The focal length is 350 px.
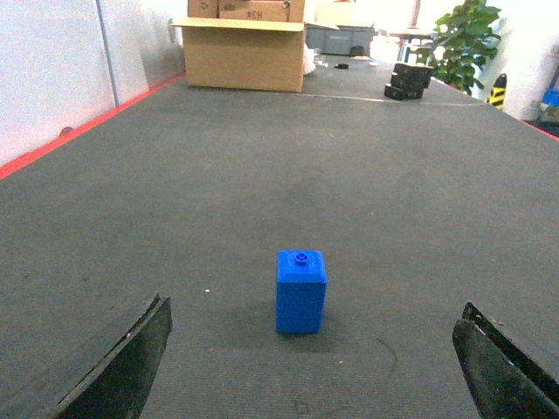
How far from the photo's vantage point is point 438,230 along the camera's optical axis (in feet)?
1.742

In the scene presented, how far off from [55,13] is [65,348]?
33.02 inches

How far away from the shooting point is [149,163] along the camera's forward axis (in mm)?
711

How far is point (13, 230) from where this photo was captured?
1.591ft

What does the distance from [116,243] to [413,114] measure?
102.4cm

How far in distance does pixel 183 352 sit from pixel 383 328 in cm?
19.7

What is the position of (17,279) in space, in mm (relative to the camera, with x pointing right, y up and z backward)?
(-307, -72, -400)

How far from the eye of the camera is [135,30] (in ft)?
3.917

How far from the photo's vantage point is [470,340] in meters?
0.094

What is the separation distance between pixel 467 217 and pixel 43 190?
2.335ft

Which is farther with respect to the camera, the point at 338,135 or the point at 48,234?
the point at 338,135

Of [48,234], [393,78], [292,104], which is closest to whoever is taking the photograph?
[48,234]

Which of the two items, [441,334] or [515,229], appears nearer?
[441,334]

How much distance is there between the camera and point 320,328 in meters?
0.356

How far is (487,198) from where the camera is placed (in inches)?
25.29

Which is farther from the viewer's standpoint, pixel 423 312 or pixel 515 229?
pixel 515 229

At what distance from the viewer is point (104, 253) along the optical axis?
1.471ft

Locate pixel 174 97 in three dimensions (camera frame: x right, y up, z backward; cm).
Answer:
(-39.3, 42.2, -122.6)

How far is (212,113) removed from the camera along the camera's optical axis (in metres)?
1.062

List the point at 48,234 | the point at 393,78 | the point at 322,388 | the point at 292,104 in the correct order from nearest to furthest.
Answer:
the point at 322,388
the point at 48,234
the point at 292,104
the point at 393,78

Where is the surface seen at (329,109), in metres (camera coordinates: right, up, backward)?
(0.144, 0.362, -1.173)

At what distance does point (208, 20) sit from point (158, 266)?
1.138m
